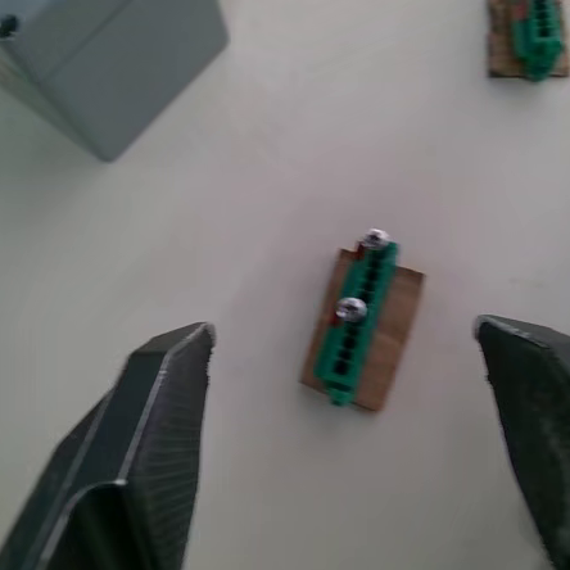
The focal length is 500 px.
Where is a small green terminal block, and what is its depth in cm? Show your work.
Location: (340, 362)
Edge pixels: (330, 396), (383, 231)
Size in the image = sqrt((383 - 330)^2 + (396 - 231)^2) = 173 px
Real size ≈ 5.2 cm
Distance from the camera = focal length * real size / size in the image = 500 * 5.2 / 173 = 15.0 cm
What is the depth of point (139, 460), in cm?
6.2
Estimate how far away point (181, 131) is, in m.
0.195
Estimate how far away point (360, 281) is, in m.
0.153
